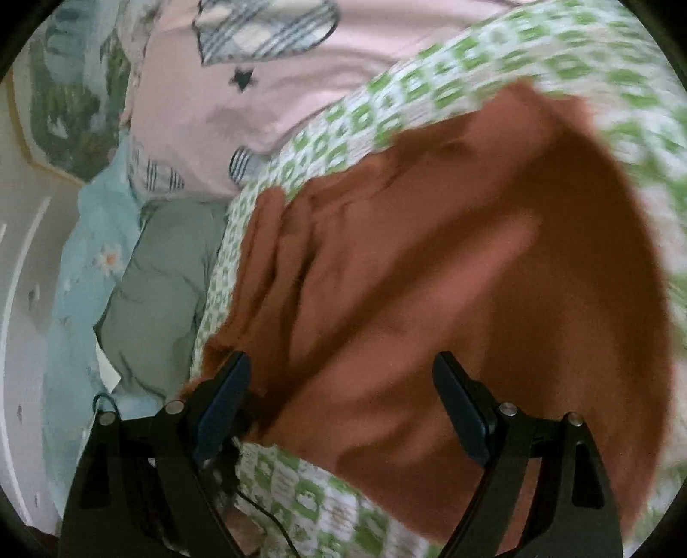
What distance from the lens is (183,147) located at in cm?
41.5

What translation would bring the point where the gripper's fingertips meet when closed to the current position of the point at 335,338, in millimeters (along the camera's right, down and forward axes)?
(-6, 6, 72)

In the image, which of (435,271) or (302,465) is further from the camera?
(302,465)

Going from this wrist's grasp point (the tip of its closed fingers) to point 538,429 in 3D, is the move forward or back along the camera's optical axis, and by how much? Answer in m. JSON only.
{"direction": "back", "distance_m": 0.070}

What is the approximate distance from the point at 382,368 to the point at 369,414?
34mm

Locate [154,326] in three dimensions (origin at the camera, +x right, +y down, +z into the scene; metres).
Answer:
(-0.445, 0.104, 0.511)

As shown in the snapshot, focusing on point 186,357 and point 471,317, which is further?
point 186,357

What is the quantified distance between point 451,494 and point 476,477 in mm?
18

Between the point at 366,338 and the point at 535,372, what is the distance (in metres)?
0.112

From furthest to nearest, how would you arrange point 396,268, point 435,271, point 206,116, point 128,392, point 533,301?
point 128,392
point 206,116
point 396,268
point 435,271
point 533,301

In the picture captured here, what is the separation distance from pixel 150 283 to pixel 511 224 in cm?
69.3

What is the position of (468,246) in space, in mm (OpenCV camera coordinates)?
(75, -22, 142)

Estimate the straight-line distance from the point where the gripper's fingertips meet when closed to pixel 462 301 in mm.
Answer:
73

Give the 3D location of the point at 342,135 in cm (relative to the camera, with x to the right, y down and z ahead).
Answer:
(0.2, -19.7, 31.4)

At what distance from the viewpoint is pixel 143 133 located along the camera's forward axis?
390mm

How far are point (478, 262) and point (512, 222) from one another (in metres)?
0.032

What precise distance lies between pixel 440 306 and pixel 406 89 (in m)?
0.260

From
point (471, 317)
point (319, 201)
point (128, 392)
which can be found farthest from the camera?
point (128, 392)

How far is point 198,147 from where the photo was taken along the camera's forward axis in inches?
16.45

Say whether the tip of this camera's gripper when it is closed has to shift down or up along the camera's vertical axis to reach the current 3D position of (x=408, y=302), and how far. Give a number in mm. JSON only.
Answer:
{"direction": "up", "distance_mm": 24}

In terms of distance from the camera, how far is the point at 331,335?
0.205 meters

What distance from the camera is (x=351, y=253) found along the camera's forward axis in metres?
0.226

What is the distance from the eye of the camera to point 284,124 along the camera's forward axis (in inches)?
14.86

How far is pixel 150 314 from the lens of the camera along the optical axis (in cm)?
51.1

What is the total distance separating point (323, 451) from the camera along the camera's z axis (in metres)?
0.180

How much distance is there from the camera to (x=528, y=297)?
10.9 cm

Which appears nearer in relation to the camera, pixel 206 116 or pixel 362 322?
pixel 362 322
